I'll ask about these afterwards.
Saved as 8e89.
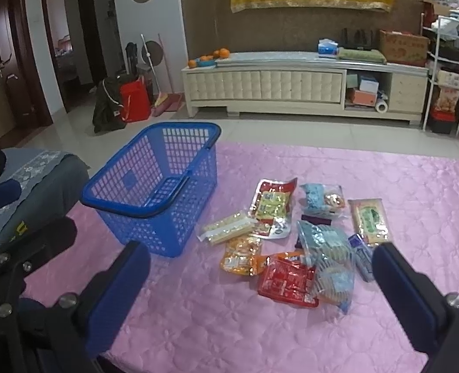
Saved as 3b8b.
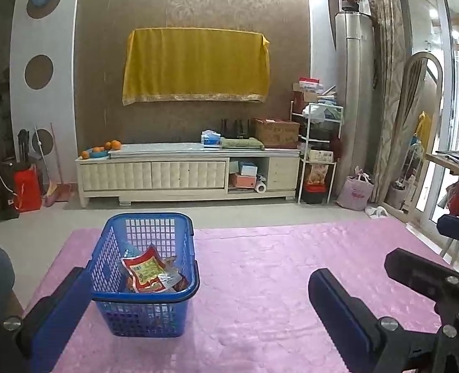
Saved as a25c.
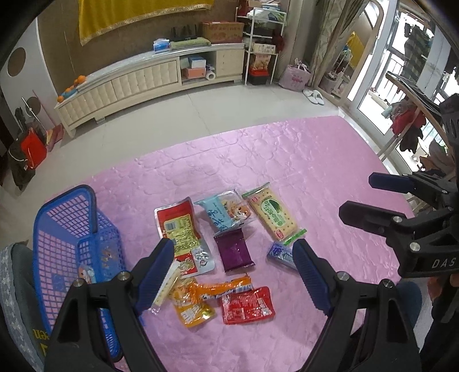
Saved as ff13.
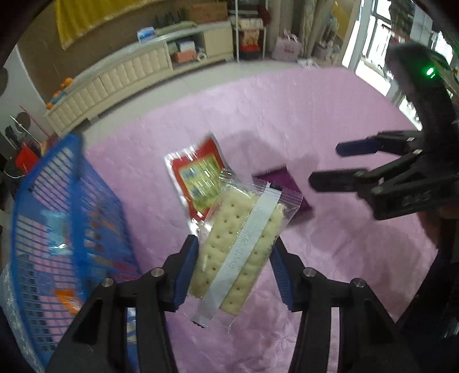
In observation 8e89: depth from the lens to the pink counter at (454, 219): 37 cm
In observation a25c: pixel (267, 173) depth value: 38 cm
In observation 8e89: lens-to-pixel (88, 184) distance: 39 cm
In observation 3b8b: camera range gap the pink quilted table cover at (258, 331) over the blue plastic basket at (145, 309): 8 cm
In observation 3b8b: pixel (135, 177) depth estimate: 170 cm
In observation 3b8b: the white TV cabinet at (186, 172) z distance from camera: 178 cm
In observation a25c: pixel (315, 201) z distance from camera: 35 cm
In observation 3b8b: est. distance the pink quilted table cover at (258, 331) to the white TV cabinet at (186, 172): 147 cm
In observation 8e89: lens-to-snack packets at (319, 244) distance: 34 cm
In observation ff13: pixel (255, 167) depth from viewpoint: 24 cm
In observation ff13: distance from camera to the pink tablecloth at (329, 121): 29 cm
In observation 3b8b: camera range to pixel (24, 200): 147 cm
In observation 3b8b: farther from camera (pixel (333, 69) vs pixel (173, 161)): Pixel (333, 69)
